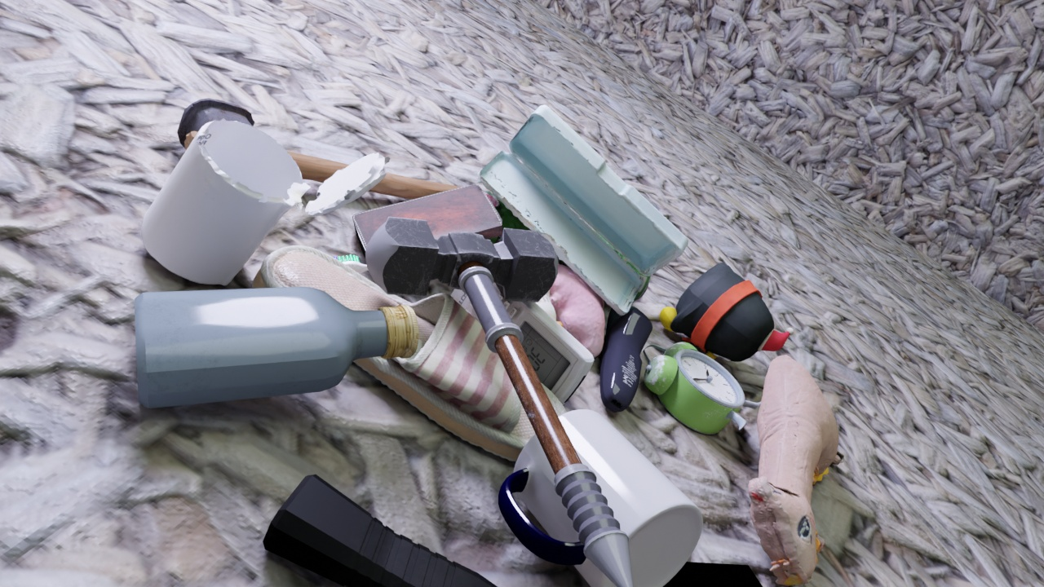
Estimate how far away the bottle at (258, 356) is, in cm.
45.6
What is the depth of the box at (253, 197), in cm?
51.2
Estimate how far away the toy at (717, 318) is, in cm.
84.6
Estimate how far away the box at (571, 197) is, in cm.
72.2
